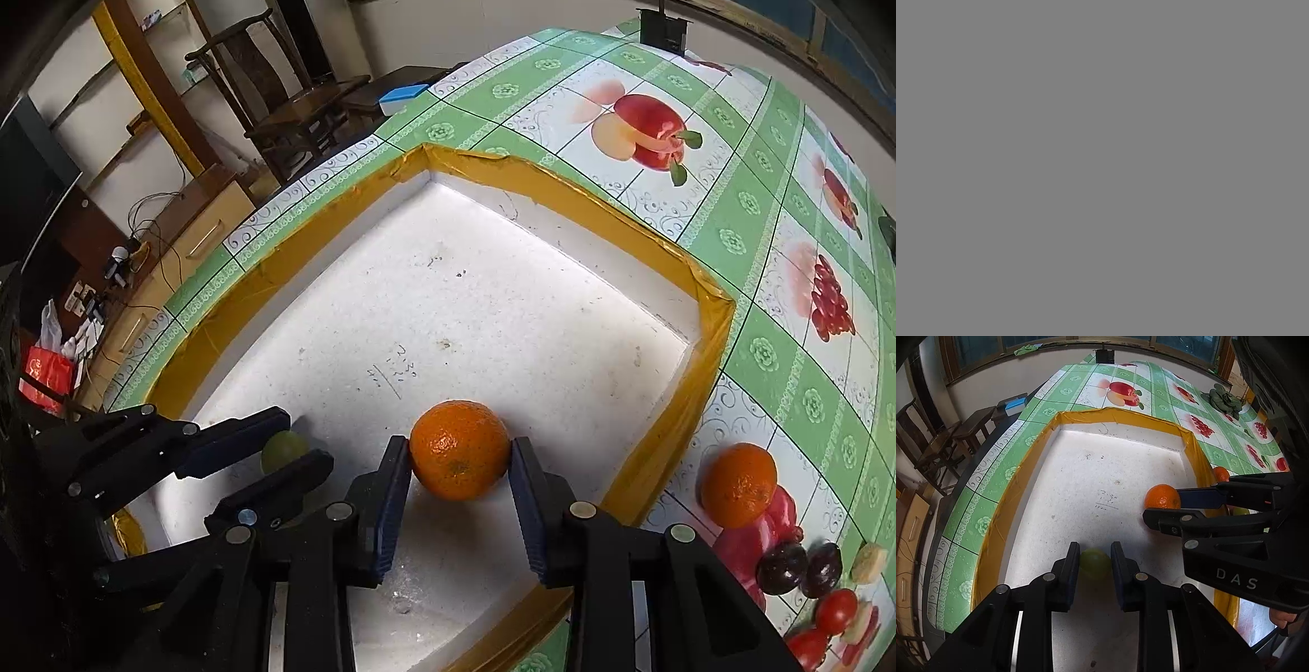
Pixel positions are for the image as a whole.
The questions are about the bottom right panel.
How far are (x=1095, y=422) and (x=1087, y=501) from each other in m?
0.110

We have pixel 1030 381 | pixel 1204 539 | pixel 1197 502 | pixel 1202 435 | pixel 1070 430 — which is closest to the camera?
pixel 1204 539

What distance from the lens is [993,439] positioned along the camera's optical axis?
21.1 centimetres

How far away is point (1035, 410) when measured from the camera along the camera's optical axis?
213 millimetres

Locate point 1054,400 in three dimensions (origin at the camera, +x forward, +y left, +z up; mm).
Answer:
(227, 69, 182)

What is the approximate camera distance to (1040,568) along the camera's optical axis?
12.2 centimetres

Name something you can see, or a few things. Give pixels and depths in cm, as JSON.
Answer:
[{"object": "small green fruit", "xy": [1095, 566], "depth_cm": 10.6}]

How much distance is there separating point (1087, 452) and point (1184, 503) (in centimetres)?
12.5

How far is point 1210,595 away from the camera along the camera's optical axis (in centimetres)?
9.9

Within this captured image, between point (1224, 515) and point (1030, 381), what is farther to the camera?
point (1030, 381)

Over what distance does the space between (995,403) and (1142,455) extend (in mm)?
1641

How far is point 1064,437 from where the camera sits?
0.199m

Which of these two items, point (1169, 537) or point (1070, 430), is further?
point (1070, 430)

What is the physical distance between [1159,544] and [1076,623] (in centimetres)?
10.2

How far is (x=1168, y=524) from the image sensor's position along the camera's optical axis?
9.9 centimetres

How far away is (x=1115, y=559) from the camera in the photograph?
94 millimetres

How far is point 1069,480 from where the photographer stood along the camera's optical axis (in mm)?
166

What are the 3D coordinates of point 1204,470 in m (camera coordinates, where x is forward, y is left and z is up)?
(0.146, -0.123, 0.039)
